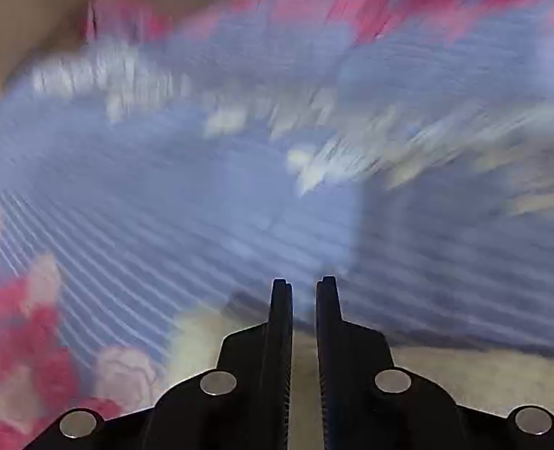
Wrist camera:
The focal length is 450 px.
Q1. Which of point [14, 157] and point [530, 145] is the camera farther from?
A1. point [14, 157]

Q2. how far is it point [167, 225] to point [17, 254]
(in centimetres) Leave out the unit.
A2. 11.9

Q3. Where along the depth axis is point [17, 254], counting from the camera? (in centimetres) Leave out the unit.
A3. 24.0

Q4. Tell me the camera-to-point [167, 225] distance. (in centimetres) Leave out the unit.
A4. 19.7

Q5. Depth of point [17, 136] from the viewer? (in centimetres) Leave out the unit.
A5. 29.7

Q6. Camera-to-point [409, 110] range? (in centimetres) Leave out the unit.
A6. 17.1

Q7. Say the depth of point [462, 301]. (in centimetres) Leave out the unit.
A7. 13.2

